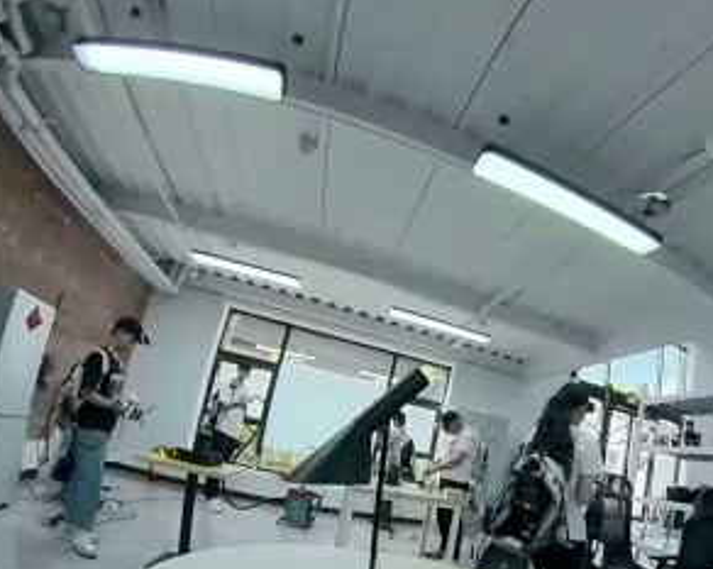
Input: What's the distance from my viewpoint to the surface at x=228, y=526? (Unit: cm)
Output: It's 296.5 centimetres away.
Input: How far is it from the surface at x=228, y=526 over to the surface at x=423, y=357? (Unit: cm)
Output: It comes to 303.2 centimetres.
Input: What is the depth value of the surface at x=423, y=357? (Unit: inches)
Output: Close to 189.7 inches.
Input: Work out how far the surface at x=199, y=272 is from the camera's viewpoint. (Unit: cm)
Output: I'd estimate 500.8 centimetres.
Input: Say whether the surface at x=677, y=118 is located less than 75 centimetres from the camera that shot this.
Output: no
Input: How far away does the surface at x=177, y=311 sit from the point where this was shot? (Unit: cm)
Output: 489.8 centimetres.
